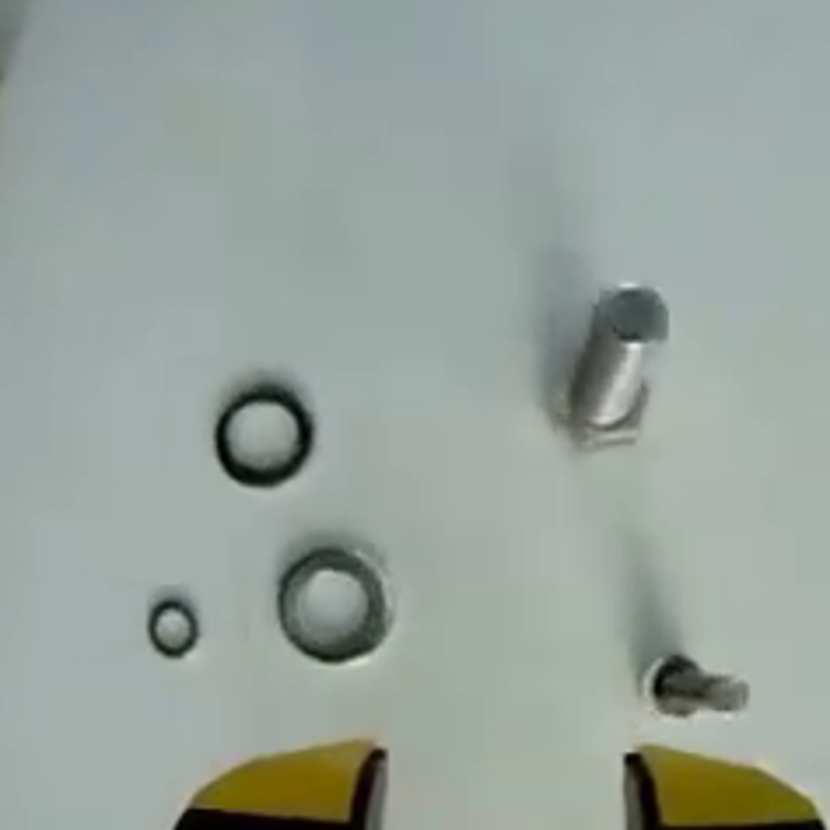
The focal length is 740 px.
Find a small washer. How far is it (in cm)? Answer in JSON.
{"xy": [260, 400], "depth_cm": 24.0}
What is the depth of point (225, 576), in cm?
22.3
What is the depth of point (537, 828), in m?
0.199
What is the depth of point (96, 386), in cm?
24.2
